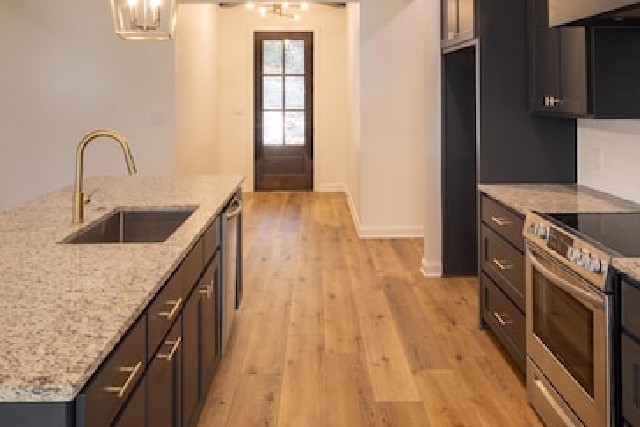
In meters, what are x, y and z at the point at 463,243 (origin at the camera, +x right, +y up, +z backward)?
(1.12, -0.24, -6.57)

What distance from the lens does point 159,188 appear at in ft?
15.2

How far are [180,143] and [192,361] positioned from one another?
19.7ft

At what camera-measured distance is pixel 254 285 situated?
21.2 feet

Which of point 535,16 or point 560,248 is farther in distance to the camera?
point 535,16

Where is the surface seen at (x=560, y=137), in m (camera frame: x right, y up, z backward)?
(1.44, 0.45, -5.07)

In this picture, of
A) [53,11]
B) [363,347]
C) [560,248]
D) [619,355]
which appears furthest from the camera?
[53,11]

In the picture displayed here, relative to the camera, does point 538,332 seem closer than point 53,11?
Yes

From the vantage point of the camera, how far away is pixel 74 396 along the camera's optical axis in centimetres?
144

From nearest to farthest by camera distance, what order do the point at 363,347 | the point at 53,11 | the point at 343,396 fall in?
1. the point at 343,396
2. the point at 363,347
3. the point at 53,11

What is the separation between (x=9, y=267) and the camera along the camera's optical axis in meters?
2.44

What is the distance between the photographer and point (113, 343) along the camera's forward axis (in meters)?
1.72

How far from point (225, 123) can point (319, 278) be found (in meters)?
7.54

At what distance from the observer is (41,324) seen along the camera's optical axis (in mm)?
1799

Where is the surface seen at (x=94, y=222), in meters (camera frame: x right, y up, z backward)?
(-0.91, -0.04, -3.41)

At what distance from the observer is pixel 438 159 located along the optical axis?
670 centimetres

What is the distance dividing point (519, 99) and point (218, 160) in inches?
343

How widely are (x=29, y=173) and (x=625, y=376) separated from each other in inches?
284

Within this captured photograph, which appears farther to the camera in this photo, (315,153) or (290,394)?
(315,153)

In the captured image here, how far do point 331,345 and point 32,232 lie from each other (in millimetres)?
2131

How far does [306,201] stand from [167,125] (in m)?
4.16

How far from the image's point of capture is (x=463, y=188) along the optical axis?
6424 mm

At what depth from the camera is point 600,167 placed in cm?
454
